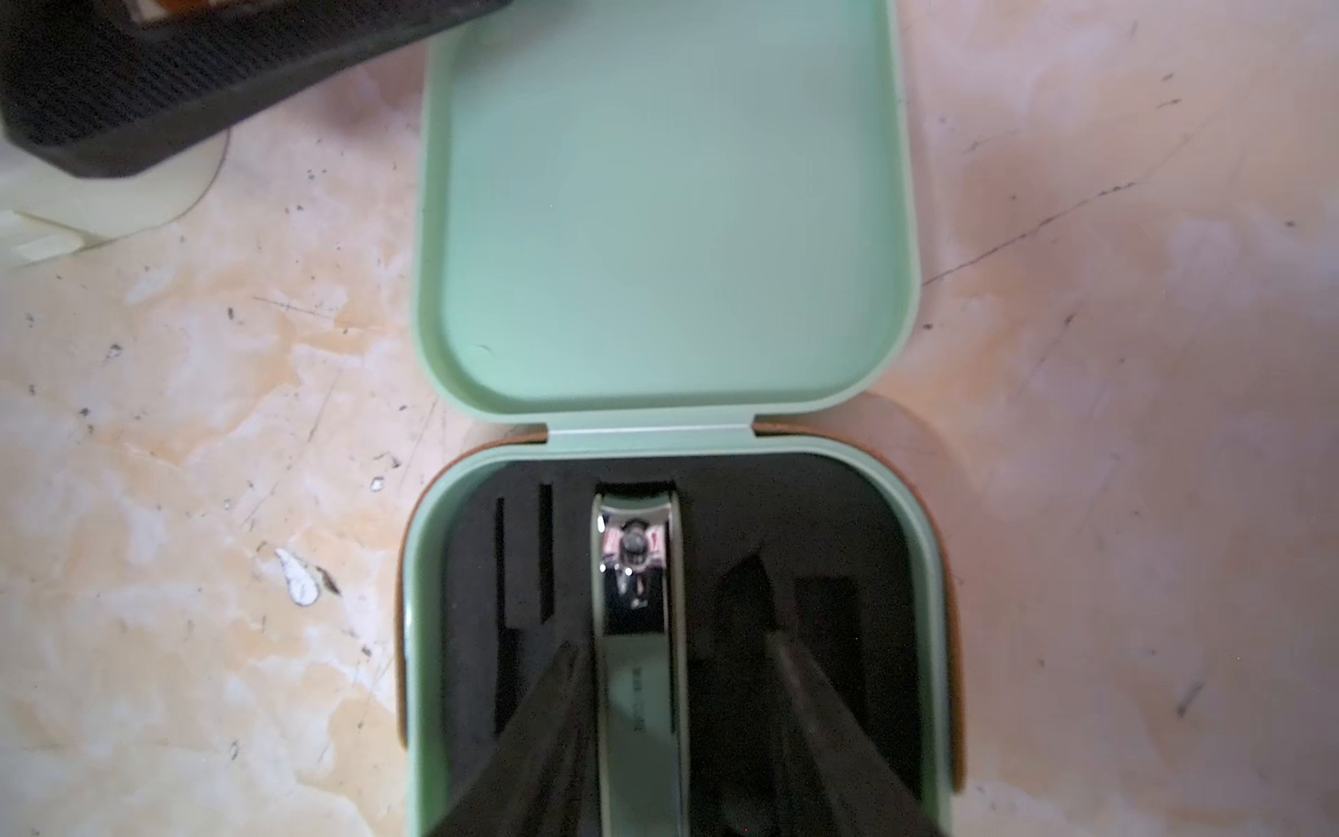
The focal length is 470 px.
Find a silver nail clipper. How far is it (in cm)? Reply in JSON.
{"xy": [634, 524], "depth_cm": 10.1}
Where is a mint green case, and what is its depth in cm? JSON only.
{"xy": [671, 268], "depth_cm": 11.1}
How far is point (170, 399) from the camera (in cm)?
13.2
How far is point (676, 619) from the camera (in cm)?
9.9
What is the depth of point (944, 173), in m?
0.108
